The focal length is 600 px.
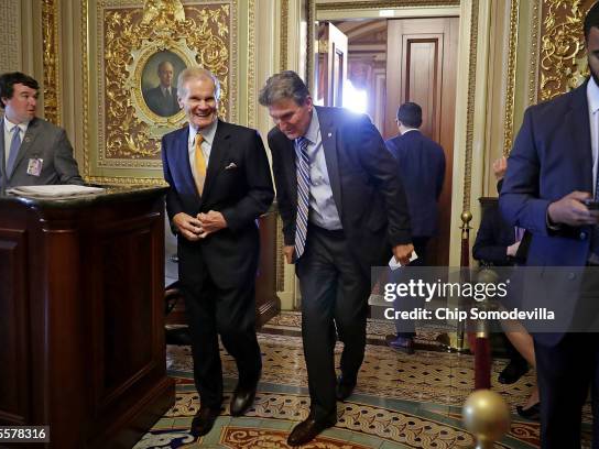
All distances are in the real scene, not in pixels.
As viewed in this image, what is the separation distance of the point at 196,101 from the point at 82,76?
3.53 metres

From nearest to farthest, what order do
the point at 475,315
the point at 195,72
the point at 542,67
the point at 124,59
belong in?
the point at 475,315 → the point at 195,72 → the point at 542,67 → the point at 124,59

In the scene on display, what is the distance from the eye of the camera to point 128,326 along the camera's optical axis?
2.79 metres

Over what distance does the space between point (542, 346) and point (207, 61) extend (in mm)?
4337

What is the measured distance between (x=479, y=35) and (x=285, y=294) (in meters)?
2.73

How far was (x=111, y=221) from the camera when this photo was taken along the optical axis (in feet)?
8.45

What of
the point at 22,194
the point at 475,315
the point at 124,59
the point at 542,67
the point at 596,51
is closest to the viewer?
the point at 475,315

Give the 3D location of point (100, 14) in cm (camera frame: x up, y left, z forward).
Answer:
(199, 189, 569)

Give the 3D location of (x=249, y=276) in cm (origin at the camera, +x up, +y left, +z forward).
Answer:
(-26, 25, 296)

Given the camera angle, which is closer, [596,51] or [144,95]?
[596,51]

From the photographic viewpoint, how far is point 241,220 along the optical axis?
286 cm

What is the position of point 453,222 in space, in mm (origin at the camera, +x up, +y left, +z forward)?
(14, -1293, 4989)

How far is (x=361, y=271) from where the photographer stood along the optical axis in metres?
2.89

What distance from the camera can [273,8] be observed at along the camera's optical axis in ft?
16.8

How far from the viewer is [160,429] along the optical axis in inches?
116

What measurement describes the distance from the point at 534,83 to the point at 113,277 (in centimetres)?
357

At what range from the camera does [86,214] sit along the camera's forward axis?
239cm

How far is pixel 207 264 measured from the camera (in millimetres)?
2894

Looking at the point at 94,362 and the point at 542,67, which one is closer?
the point at 94,362

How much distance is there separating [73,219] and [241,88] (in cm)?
327

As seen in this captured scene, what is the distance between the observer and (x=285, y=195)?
3096 mm

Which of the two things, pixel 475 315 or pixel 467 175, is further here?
pixel 467 175

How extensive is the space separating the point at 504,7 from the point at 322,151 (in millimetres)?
2737
